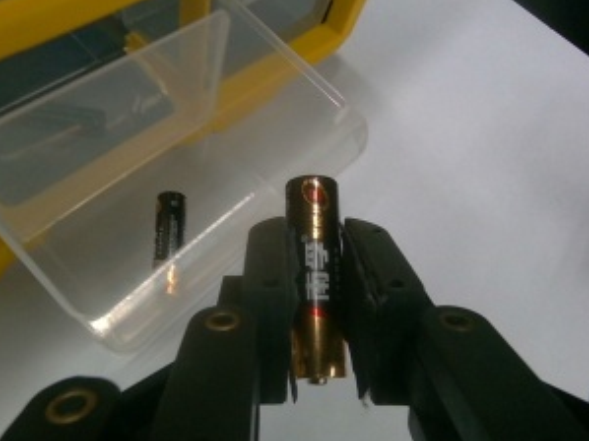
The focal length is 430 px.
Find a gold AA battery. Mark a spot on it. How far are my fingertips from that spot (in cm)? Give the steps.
Where the fingertips would meet: pixel (310, 257), depth ≈ 11.4 cm
Gold AA battery: pixel (318, 357), depth ≈ 8.6 cm
Forward = object depth − fingertip depth = 8.6 − 11.4 = -2.8 cm
Right of the fingertips ≈ -0.1 cm
Down from the fingertips ≈ 1.8 cm
Straight-line distance = √(forward² + right² + down²) = √((-2.8)² + (-0.1)² + 1.8²) = 3.3 cm
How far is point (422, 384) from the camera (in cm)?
7.1
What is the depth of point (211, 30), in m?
0.171
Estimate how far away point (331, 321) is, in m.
0.088
